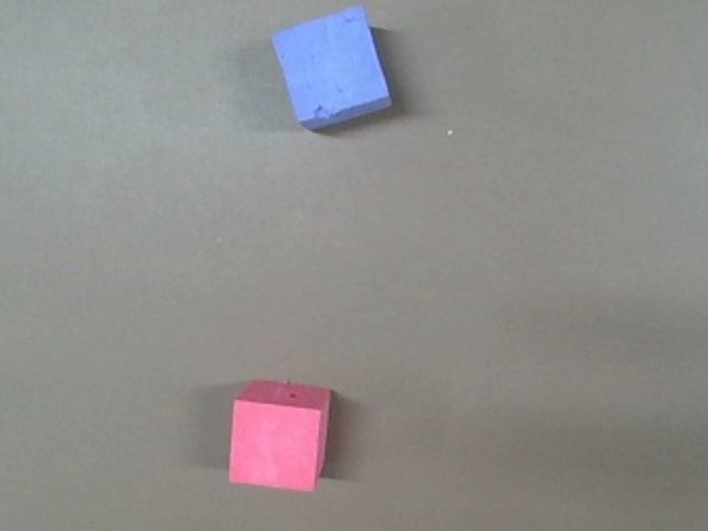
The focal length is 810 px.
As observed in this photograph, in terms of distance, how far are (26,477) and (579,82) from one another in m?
0.507

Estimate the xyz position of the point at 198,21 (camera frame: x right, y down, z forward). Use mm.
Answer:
(-107, -169, 585)

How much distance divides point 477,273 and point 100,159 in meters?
0.284

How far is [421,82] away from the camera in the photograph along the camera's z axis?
576mm

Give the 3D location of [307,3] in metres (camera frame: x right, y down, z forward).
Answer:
(-0.031, -0.181, 0.578)

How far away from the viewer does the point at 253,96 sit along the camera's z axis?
586mm

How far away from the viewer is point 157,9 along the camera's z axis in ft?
1.923

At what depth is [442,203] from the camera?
582 mm

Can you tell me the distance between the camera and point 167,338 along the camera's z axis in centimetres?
60.6

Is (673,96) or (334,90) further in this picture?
(673,96)

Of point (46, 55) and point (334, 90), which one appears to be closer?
point (334, 90)

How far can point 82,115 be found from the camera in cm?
59.6

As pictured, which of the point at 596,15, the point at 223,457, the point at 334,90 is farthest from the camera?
the point at 223,457

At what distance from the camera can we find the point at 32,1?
23.30 inches

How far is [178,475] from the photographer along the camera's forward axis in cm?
61.5

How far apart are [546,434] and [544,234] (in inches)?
5.87

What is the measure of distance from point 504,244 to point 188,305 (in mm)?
236

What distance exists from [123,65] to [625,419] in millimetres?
445

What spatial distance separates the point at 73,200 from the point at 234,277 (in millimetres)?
128

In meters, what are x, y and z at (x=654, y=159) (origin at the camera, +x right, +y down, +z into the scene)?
(0.214, -0.075, 0.568)

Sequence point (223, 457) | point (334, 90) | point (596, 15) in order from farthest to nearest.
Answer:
point (223, 457), point (596, 15), point (334, 90)

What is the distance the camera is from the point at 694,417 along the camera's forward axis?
580 millimetres
